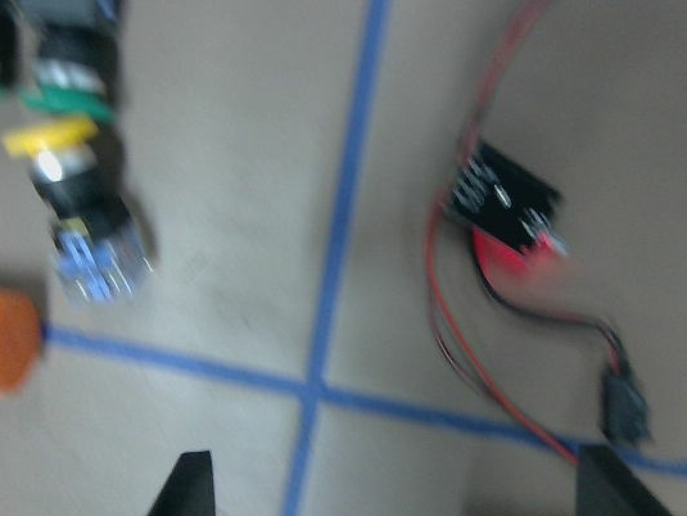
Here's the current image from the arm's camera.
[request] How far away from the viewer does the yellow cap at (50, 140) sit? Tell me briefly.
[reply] About 28cm from the camera.
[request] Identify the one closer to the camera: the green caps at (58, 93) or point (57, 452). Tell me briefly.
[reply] The green caps at (58, 93) sits closer.
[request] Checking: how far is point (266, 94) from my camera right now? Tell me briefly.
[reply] Maybe 30cm.
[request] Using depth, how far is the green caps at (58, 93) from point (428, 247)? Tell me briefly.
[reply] It's about 20cm.
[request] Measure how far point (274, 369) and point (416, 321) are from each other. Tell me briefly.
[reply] Close to 8cm.
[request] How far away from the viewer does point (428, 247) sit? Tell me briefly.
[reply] Maybe 30cm.
